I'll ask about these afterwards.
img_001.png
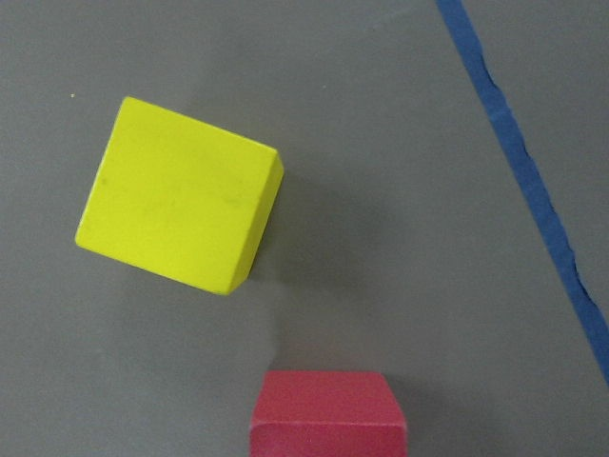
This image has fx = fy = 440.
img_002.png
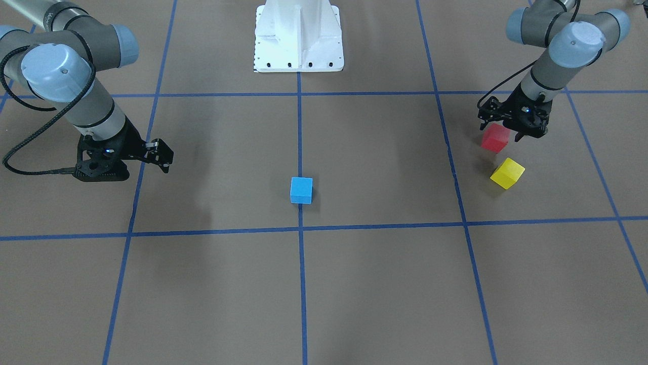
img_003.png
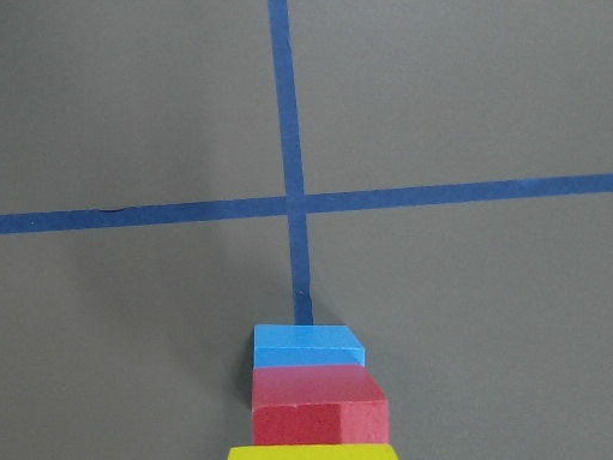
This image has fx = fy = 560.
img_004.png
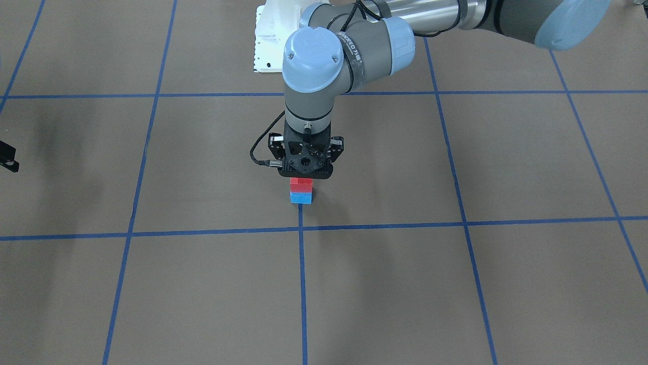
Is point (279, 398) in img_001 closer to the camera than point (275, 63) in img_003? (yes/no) Yes.
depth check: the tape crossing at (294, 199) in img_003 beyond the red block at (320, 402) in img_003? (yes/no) Yes.
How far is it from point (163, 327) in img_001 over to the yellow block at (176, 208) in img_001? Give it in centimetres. 7.2cm.
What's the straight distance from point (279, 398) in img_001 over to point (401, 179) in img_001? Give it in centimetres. 10.0cm.
